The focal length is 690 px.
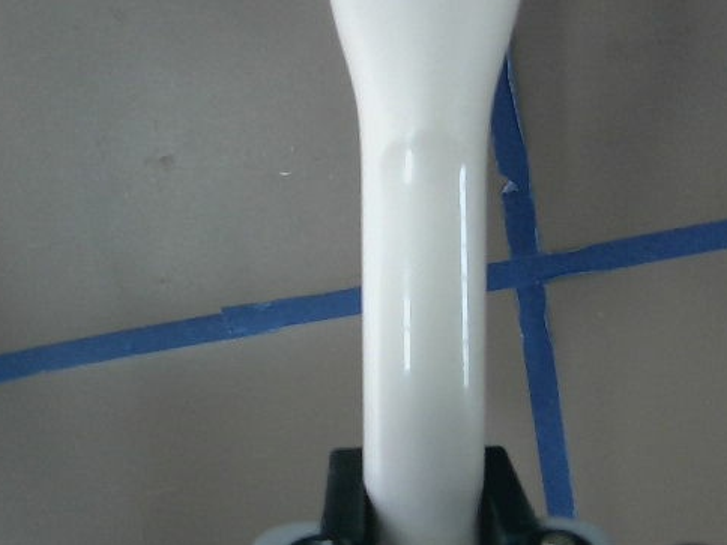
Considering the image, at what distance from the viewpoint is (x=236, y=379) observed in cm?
24.2

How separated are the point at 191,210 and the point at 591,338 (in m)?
0.138

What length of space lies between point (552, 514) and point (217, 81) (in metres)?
0.190

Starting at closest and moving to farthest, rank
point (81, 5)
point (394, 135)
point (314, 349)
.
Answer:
point (394, 135) → point (81, 5) → point (314, 349)

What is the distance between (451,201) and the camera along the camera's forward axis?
0.129m

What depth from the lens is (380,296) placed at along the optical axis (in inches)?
5.29

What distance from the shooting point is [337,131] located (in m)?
0.213

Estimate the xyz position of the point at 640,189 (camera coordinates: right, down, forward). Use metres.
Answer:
(0.087, -0.026, 0.216)

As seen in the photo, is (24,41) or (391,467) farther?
(24,41)

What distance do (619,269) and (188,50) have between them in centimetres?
15.2

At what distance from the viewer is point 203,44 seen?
20.5 centimetres

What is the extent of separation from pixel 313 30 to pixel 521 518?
0.477 ft

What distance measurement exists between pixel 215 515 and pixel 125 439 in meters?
0.044

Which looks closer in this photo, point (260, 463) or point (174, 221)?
point (174, 221)

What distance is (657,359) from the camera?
234 mm

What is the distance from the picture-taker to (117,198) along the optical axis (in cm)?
22.2

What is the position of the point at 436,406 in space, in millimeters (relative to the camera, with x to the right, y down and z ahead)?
(14, 25, 134)

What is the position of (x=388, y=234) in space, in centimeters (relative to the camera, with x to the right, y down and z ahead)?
(0.5, -0.7, 13.1)

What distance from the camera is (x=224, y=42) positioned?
0.205 meters

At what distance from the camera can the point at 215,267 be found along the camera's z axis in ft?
0.751

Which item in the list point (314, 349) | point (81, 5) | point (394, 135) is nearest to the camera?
point (394, 135)

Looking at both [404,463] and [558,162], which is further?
[558,162]

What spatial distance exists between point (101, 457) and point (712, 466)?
8.57 inches
